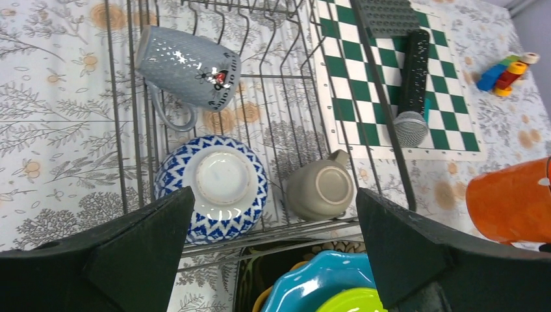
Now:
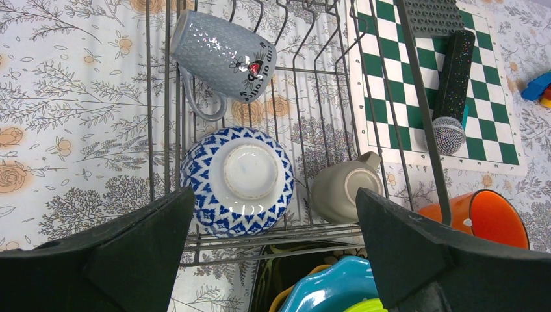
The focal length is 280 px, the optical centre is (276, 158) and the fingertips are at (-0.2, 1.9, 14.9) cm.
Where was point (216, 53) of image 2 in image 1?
[181, 66]
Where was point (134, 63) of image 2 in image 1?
[100, 80]
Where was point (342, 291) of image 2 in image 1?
[321, 285]
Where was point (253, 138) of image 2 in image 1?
[223, 145]
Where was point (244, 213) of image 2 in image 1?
[221, 218]
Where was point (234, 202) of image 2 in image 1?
[211, 209]
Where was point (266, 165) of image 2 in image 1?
[238, 170]
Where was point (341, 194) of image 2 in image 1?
[313, 192]
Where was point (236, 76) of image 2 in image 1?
[202, 86]
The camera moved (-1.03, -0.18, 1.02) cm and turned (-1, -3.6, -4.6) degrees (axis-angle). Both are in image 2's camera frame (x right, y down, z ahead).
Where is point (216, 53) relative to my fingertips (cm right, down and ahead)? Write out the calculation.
In image 1: (181, 66)
Lens distortion: small
Without the rotation = (181, 66) rotated by (1, 3.6, 4.6) degrees = (207, 56)
Parallax in x = 207 − 216 = -9 px, too small to triangulate
Depth ≈ 24.5 cm
Right of the camera = (x − centre x) × depth / focal length = (216 − 276) × 24.5 / 280 = -5.2 cm
Down from the camera = (y − centre y) × depth / focal length = (53 − 158) × 24.5 / 280 = -9.2 cm
Offset = (right, down, depth) − fingertips = (-5.2, -9.2, 24.5) − (-0.2, 1.9, 14.9) = (-5.0, -11.1, 9.6) cm
If I closed now, would that point be between the fingertips? no
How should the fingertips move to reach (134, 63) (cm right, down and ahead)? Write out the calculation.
In image 1: (100, 80)
Lens distortion: small
Without the rotation = (100, 80) rotated by (1, 3.6, 4.6) degrees = (129, 65)
Parallax in x = 129 − 134 = -5 px, too small to triangulate
Depth ≈ 31.3 cm
Right of the camera ≈ -16.1 cm
Down from the camera ≈ -10.8 cm
Offset = (right, down, depth) − fingertips = (-16.1, -10.8, 31.3) − (-0.2, 1.9, 14.9) = (-15.9, -12.7, 16.4) cm
If I closed now, would that point be between the fingertips? no
